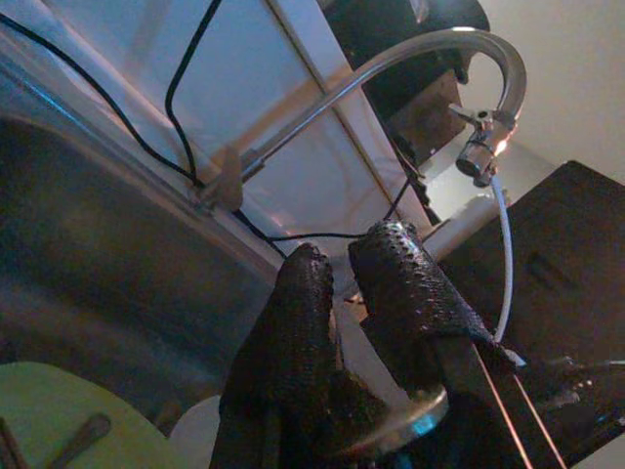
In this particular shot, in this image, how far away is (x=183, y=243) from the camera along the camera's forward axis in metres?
0.436

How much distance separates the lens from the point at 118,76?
1.271 ft

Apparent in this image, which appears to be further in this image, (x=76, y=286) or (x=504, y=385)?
(x=76, y=286)

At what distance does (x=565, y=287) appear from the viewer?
0.503 metres

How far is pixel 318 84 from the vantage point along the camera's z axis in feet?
1.523

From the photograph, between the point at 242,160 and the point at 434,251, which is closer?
the point at 242,160

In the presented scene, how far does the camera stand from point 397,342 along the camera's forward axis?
2.55 inches

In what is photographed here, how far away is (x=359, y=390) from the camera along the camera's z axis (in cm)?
6.2

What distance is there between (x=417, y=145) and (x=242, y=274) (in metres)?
0.339

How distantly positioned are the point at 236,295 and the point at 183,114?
0.228m

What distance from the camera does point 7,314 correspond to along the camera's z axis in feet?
1.169

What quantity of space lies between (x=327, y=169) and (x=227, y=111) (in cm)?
18.2

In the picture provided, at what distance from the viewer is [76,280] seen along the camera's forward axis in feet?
1.288

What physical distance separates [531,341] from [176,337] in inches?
17.52

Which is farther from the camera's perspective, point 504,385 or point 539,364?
point 539,364

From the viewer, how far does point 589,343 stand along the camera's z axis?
466 millimetres

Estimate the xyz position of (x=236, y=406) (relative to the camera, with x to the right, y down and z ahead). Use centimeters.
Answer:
(-1.2, 2.6, 6.0)

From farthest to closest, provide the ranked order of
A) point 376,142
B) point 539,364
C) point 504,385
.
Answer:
point 376,142
point 539,364
point 504,385

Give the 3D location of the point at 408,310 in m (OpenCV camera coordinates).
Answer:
(0.015, 0.012, 0.066)

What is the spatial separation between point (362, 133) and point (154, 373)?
1.254ft

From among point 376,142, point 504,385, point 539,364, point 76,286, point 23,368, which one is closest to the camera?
point 504,385

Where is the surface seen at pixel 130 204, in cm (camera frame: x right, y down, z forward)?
(-17.9, -3.0, 37.9)

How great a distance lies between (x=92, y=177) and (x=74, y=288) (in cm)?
12.6
